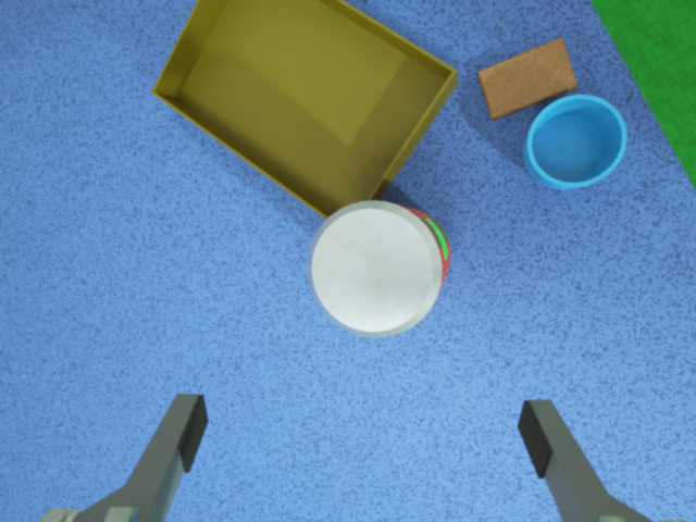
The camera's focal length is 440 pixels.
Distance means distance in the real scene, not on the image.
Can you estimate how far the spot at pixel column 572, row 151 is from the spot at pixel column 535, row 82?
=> Roughly 5.1 cm
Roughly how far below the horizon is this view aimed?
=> Roughly 74 deg
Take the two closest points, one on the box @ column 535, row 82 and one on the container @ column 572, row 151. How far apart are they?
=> Roughly 1.0 cm
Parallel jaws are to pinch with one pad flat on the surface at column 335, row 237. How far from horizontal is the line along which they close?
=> Roughly 90 deg
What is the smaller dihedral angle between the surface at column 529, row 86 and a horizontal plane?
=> Roughly 0 deg
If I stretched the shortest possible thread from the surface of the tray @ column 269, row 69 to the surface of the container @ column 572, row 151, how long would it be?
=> Roughly 5.7 cm
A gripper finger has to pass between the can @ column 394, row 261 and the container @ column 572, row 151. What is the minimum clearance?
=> Roughly 6.5 cm
